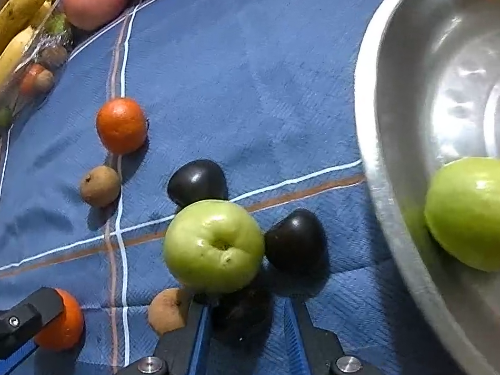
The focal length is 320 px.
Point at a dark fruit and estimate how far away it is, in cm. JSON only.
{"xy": [200, 179], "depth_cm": 14.2}
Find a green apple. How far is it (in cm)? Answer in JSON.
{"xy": [212, 240], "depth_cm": 10.5}
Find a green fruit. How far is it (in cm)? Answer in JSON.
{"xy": [487, 212], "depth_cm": 8.0}
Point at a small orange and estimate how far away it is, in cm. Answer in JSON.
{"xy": [121, 119], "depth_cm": 16.9}
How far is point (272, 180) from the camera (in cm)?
14.9
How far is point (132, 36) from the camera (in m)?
0.234
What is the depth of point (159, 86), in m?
0.199
